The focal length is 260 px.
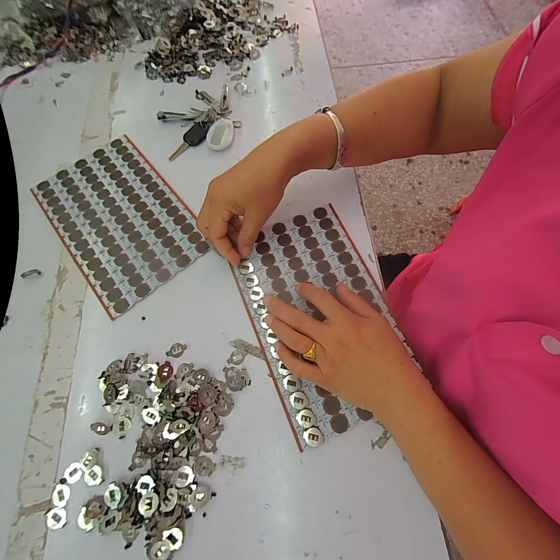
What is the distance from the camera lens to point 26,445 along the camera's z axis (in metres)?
0.267

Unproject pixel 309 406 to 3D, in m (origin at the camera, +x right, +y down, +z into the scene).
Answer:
(0.031, 0.133, 0.271)

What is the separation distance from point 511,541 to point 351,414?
0.443 feet

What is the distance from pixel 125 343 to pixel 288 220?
24.9 centimetres

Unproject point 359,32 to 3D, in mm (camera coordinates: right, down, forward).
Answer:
(506, -1571, 1635)

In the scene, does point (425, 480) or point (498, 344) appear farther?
point (425, 480)

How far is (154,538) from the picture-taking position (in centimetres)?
23.2

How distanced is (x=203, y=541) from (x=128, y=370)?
177 millimetres

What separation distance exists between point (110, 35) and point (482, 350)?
0.758m

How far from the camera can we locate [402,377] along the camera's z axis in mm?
236

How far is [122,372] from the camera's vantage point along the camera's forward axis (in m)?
0.288

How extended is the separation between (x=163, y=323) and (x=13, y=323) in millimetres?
181

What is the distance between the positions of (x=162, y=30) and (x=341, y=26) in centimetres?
177.5

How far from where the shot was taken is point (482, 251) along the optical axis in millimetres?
209

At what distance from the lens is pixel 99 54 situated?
0.479 meters

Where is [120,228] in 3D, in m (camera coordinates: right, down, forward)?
(-0.216, -0.071, 0.350)

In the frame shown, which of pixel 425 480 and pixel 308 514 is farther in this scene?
pixel 308 514

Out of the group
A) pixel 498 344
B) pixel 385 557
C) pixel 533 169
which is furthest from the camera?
pixel 385 557

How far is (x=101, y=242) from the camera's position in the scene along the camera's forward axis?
0.343 m

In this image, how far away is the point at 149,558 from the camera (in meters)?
0.229

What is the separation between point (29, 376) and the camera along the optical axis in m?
0.290

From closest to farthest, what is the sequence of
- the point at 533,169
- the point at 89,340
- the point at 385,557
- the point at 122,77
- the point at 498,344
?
the point at 498,344, the point at 533,169, the point at 385,557, the point at 89,340, the point at 122,77

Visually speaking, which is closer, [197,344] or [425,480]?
[425,480]
